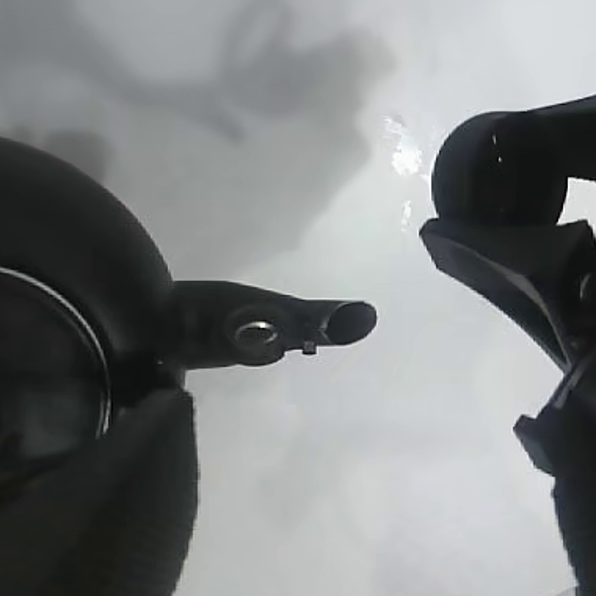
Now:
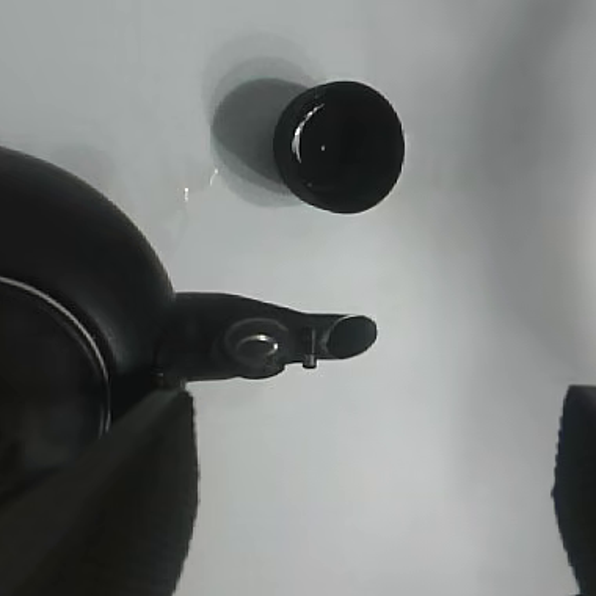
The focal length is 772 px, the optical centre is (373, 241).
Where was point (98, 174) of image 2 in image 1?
[93, 162]
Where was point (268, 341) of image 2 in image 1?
[268, 328]
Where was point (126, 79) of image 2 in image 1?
[122, 65]
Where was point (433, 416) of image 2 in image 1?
[433, 408]
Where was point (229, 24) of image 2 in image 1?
[227, 10]
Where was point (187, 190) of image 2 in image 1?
[184, 178]
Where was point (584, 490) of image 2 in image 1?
on the gripper
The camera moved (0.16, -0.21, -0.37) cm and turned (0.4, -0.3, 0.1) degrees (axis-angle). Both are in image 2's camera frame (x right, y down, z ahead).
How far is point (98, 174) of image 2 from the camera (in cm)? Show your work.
In image 1: (93, 162)
Lens distortion: small
With the camera's turn undone = (93, 162) rotated by (-0.4, 0.3, -0.1) degrees = (98, 168)
Parallax in y = 168 - 174 = -6 px, too small to triangulate
Estimated depth ~ 27.4 cm
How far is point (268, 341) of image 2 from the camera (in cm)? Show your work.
In image 1: (268, 328)
Lens distortion: small
With the camera's turn undone = (268, 328) rotated by (-0.4, 0.3, -0.1) degrees = (272, 334)
Parallax in y = 334 - 341 = -7 px, too small to triangulate
Estimated depth ~ 18.2 cm
